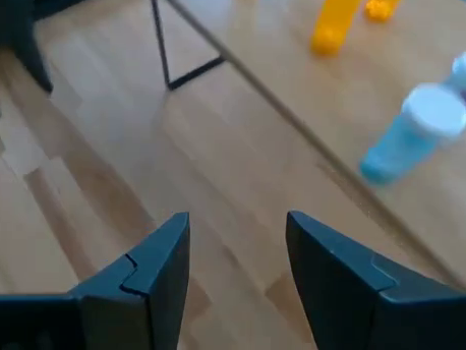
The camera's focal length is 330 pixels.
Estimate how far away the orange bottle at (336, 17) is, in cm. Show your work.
True span: about 2.3 cm
Endpoints: (321, 12), (352, 23)
Span in pixels = sqrt((352 - 321)^2 + (23 - 12)^2) = 33 px
Depth = focal length * true span / span in pixels = 330 * 2.3 / 33 = 23.0 cm
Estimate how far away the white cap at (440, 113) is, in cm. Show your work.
True span: about 2.7 cm
Endpoints: (412, 92), (462, 130)
Span in pixels = sqrt((462 - 412)^2 + (130 - 92)^2) = 63 px
Depth = focal length * true span / span in pixels = 330 * 2.7 / 63 = 14.1 cm
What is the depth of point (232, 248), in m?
0.323
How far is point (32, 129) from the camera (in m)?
0.382
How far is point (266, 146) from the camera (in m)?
0.377
